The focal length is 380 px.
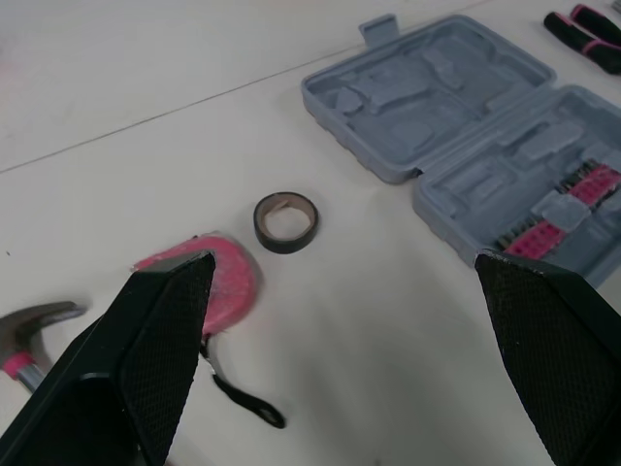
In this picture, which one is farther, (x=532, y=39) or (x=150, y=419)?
(x=532, y=39)

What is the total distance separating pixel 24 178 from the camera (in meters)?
0.278

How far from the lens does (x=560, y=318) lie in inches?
2.69

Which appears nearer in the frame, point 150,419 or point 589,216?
point 150,419

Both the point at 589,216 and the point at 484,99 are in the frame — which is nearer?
the point at 589,216

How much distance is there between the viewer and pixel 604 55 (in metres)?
0.361

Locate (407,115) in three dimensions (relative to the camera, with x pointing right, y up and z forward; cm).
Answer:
(8.2, 9.8, 32.0)

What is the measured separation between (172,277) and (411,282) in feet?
0.622

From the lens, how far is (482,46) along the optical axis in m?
0.362

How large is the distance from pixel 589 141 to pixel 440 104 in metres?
0.128

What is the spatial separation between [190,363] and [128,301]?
0.077 feet

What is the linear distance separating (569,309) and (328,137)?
0.262 meters

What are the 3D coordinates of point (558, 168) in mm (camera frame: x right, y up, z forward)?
(190, 48, 286)

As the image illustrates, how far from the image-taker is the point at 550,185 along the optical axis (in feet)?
0.903

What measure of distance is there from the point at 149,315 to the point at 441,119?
31.1 cm

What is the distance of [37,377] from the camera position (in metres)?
0.190

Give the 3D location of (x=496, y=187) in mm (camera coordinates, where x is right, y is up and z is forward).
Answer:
(135, 31, 272)

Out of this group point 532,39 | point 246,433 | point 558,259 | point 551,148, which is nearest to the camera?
point 246,433

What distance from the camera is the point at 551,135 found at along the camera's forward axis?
0.307 metres

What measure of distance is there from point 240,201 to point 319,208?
0.057 m

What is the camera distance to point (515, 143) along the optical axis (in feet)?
0.969

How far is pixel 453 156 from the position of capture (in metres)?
0.277

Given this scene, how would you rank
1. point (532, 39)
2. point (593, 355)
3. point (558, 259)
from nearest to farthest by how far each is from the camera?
point (593, 355) < point (558, 259) < point (532, 39)
